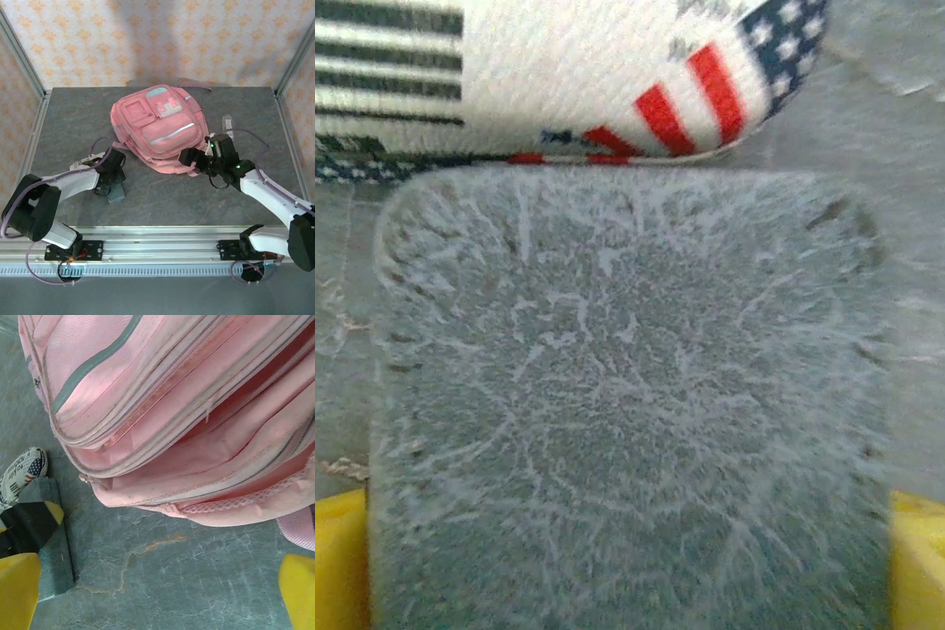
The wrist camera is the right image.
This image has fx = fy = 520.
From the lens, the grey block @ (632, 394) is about 6 cm away.
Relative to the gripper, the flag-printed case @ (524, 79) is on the left.
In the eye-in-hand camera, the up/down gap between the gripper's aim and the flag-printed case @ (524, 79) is 7 cm up.
